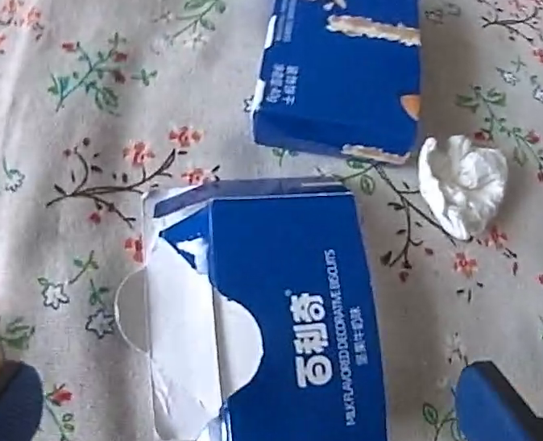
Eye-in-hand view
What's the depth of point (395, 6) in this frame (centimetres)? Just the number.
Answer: 18.4
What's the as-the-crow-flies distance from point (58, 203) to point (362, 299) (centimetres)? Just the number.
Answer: 10.8
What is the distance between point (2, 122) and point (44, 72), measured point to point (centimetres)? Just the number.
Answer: 2.7
